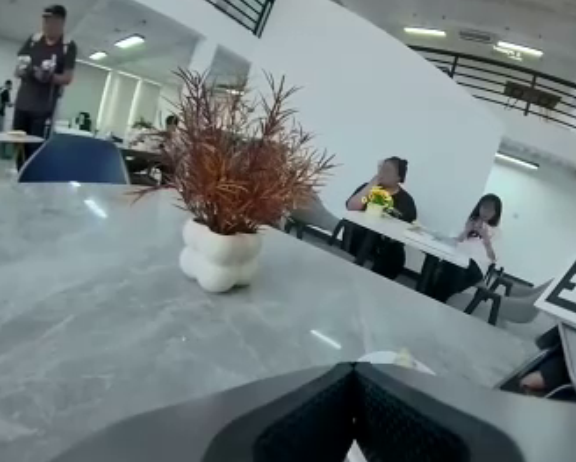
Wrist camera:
viewer distance to pixel (143, 299) (m): 0.300
which nearer pixel (520, 310) vs pixel (350, 74): pixel (520, 310)
pixel (134, 294) or pixel (446, 334) farther away: pixel (446, 334)
